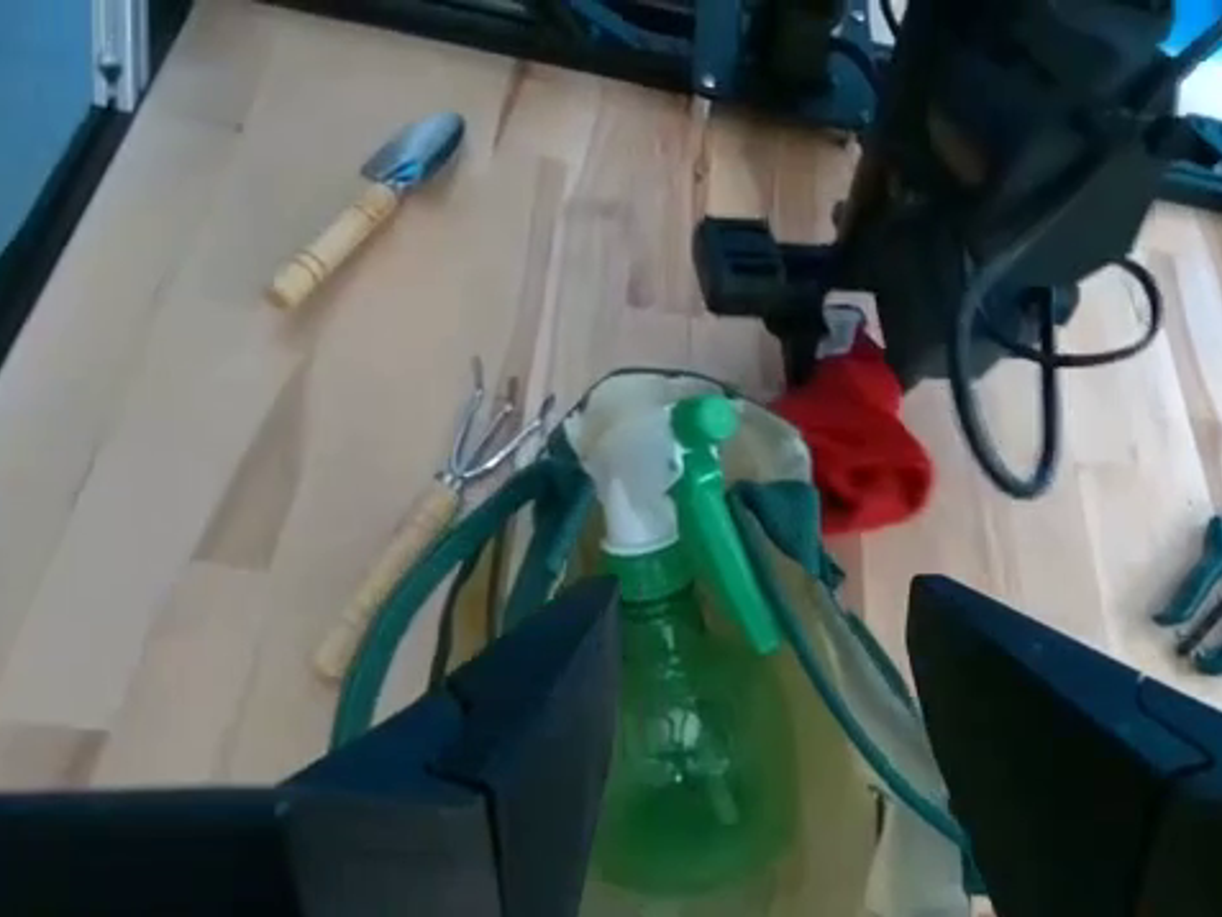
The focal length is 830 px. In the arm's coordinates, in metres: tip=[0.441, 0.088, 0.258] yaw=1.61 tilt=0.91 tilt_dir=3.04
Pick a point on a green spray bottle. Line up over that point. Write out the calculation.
Green spray bottle: pixel (682, 692)
Where the gripper would land: (646, 793)
Gap right in the picture: about 0.009 m
Gap up in the picture: about 0.028 m
Picture right, in the arm's axes = (cos(yaw), sin(yaw)) = (cos(1.61), sin(1.61)) = (-0.039, 0.999)
Picture up, in the arm's axes = (-sin(yaw), cos(yaw)) = (-0.999, -0.039)
Move = gap right * picture right + gap up * picture up = 0.009 * (-0.039, 0.999) + 0.028 * (-0.999, -0.039) = (-0.028, 0.008) m
New position = tip + move = (0.441, 0.088) + (-0.028, 0.008) = (0.413, 0.096) m
Distance to move = sqrt((-0.028)^2 + 0.008^2) = 0.029 m
Lined up already (within 0.02 m)? 0.029 >= 0.02, so no
